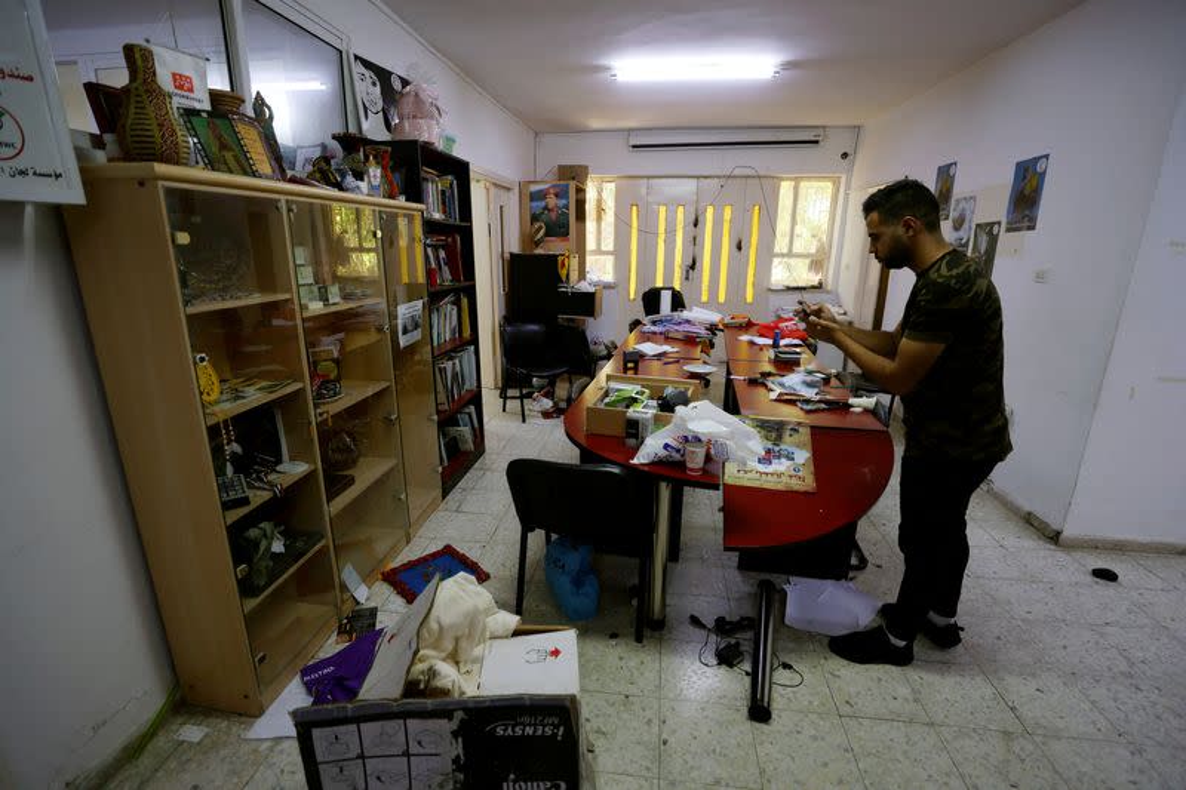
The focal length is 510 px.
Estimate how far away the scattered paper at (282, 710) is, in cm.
173.0
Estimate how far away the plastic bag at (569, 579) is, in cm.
217.6
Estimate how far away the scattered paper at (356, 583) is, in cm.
228.1
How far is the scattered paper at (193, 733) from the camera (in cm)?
168.2
